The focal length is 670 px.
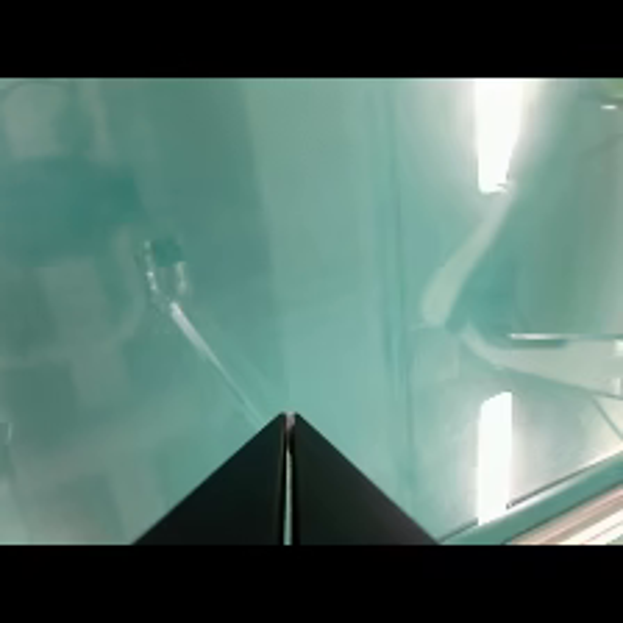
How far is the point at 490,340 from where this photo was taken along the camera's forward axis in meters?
0.348

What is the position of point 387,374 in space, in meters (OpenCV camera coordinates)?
(0.048, 0.026, 0.329)

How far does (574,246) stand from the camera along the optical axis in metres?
0.347

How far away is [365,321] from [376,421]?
5.8 cm

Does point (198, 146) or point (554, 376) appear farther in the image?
point (554, 376)

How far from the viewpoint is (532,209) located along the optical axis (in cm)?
32.6

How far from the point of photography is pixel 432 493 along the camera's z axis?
1.232 ft

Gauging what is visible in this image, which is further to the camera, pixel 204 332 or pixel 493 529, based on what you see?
pixel 493 529

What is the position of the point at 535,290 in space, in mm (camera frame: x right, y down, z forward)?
(127, -17, 348)

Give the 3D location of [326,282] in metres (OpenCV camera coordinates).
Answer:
(0.016, -0.018, 0.294)

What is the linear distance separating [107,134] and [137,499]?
0.518 feet

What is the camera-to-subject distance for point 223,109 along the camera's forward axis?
24.5cm

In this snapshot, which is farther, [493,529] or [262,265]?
[493,529]

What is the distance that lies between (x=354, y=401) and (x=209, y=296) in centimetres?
9.8

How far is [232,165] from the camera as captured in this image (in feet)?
0.837

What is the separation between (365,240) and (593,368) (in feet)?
0.604

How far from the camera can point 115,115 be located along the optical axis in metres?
0.231

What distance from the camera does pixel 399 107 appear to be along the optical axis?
0.904 ft

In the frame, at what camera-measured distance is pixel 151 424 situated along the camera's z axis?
0.285m

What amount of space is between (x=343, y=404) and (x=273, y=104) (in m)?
0.146

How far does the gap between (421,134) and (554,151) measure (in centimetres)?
7.7
